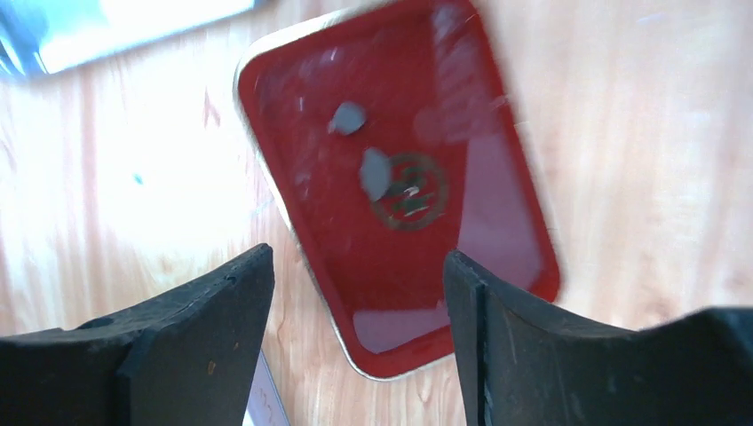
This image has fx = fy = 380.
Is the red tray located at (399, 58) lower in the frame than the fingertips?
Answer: No.
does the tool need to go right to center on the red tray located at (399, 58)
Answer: yes
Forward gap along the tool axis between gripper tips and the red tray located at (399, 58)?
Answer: 157 mm in the pointing direction.
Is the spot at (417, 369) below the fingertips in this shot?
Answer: Yes.
